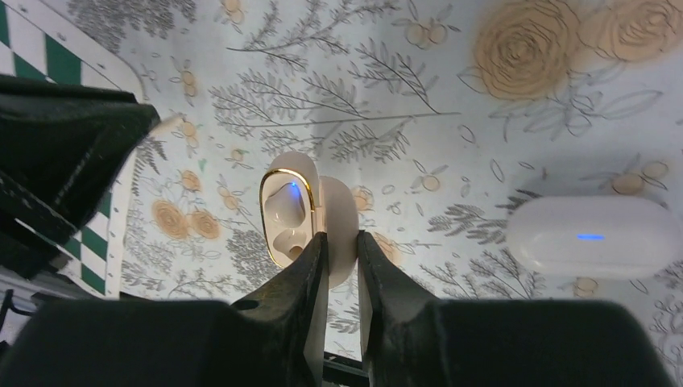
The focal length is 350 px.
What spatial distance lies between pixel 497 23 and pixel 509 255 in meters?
0.120

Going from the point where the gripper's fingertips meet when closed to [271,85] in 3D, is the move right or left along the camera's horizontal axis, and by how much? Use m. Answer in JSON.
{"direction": "left", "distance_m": 0.042}

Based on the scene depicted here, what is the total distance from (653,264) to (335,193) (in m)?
0.139

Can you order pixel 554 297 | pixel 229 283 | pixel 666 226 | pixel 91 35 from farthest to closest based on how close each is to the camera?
1. pixel 229 283
2. pixel 91 35
3. pixel 554 297
4. pixel 666 226

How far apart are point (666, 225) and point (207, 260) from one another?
309mm

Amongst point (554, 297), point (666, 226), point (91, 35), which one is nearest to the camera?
point (666, 226)

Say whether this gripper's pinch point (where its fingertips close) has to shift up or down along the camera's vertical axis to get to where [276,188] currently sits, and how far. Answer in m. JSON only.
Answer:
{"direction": "up", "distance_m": 0.022}

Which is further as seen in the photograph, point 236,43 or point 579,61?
point 236,43

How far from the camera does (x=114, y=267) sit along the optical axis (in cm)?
37.9

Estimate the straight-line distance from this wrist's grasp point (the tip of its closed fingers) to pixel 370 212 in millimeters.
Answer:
72

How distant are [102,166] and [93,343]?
0.182 metres

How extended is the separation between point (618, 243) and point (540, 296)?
0.212 feet

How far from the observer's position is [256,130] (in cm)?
22.5

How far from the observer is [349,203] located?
14.3 centimetres

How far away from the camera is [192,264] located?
1.051ft

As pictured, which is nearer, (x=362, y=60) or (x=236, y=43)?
(x=362, y=60)

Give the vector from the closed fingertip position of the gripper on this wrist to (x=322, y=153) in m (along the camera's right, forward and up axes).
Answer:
(-0.013, 0.064, 0.045)

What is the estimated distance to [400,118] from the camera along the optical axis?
0.185m

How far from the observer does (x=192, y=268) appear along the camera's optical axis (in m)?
0.324

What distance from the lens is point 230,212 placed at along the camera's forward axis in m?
0.269

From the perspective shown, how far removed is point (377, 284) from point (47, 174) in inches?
6.21

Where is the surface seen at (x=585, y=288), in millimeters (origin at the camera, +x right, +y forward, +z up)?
(131, 187, -49)

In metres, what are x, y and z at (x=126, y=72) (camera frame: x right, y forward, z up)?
(-0.155, 0.245, 0.089)

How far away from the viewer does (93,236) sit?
366 mm

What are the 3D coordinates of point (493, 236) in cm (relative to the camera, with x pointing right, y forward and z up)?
(8.3, 19.5, -2.2)

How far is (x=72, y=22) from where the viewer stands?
24.4 centimetres

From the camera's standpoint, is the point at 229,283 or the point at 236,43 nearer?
the point at 236,43
